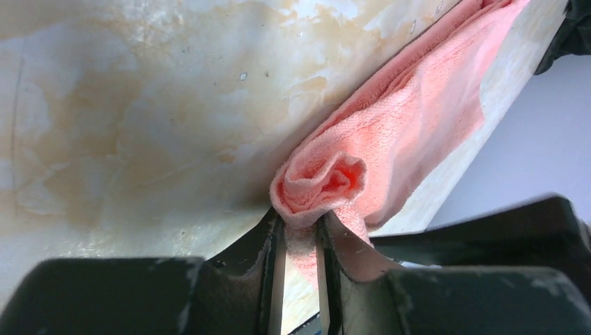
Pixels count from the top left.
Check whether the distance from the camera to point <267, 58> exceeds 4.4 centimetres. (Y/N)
Y
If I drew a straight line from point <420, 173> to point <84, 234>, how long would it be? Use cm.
20.5 centimetres
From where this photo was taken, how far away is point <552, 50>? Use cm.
54.8 centimetres
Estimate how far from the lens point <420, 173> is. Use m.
0.223 metres
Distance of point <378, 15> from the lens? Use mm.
123 millimetres
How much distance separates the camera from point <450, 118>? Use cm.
20.9 centimetres
